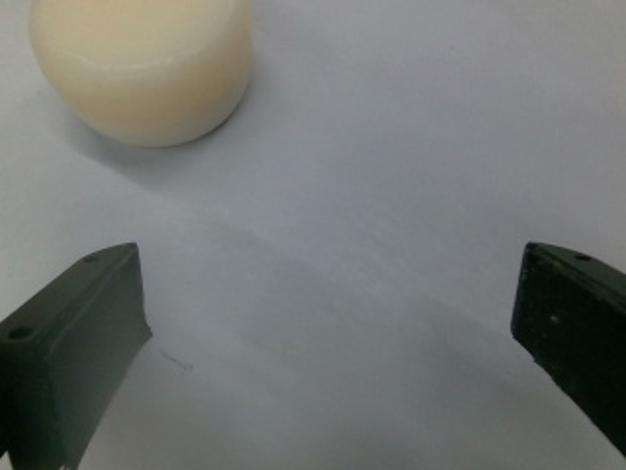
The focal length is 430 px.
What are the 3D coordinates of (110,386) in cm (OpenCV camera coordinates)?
(-3.9, 2.9, 7.9)

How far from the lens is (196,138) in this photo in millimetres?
146

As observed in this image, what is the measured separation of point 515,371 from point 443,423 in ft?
0.085

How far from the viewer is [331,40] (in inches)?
6.32

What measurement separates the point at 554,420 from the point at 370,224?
2.92 inches

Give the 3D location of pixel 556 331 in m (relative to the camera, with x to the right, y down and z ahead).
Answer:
(0.046, 0.018, 0.083)

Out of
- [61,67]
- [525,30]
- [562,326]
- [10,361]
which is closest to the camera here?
[10,361]

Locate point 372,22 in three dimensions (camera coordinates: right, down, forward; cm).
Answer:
(2.3, -8.1, 16.4)

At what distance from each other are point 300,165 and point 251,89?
0.036m

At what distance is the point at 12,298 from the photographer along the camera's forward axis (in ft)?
0.413

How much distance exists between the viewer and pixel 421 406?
0.393 feet

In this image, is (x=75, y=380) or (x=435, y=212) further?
(x=435, y=212)

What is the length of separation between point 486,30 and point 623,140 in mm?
62

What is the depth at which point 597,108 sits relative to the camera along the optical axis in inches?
6.00

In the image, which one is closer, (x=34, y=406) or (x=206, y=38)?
(x=34, y=406)

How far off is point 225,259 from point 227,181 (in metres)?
0.027

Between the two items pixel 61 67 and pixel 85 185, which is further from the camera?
pixel 85 185

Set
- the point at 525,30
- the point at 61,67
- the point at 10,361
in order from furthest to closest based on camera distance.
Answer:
the point at 525,30
the point at 61,67
the point at 10,361

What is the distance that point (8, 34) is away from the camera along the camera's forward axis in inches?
6.32

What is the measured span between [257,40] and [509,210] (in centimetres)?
10.9

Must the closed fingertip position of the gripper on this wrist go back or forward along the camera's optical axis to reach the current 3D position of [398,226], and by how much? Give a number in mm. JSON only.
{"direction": "forward", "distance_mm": 24}

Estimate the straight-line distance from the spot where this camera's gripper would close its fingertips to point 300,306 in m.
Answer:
0.022

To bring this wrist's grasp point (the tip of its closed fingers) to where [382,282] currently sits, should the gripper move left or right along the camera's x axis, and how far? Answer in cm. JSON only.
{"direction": "right", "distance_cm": 1.9}

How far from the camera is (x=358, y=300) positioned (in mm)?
129

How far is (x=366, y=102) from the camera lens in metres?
0.151

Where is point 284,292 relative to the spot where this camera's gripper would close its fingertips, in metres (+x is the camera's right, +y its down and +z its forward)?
(-0.011, 0.011, 0.016)

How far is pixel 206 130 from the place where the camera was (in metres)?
0.138
